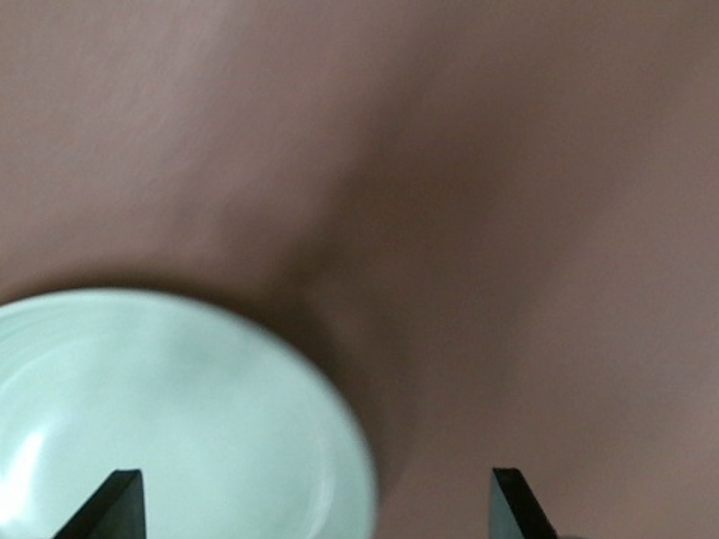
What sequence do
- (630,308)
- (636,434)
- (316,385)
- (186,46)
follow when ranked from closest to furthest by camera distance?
(186,46) → (316,385) → (630,308) → (636,434)

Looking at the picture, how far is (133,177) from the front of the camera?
21.2 centimetres

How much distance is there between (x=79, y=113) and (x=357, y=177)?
0.101 metres

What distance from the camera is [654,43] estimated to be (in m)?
0.217

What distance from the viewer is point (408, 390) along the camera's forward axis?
0.254 meters

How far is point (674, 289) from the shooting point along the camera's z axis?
25.2 centimetres

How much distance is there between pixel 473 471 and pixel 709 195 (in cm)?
15.7

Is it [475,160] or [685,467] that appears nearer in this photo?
[475,160]

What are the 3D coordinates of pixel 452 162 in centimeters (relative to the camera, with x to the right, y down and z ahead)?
(3.5, -4.1, 22.3)

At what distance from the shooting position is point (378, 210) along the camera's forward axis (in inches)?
8.91

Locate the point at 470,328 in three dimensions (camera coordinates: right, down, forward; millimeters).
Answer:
(47, 25, 247)

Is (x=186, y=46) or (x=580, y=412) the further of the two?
(x=580, y=412)

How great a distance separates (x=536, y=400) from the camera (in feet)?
0.862

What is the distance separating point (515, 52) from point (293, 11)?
8.1 cm

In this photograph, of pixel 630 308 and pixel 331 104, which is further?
pixel 630 308

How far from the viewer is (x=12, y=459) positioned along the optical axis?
0.240 meters

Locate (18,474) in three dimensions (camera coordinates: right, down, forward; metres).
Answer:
(-0.142, 0.086, 0.243)

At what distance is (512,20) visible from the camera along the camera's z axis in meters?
0.209

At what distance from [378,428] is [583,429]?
0.315 ft

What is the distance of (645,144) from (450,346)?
0.112 metres

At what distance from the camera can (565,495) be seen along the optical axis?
28.2 centimetres

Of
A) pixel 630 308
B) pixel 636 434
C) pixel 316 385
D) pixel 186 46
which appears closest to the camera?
pixel 186 46

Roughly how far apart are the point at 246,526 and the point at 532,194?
19.0 centimetres
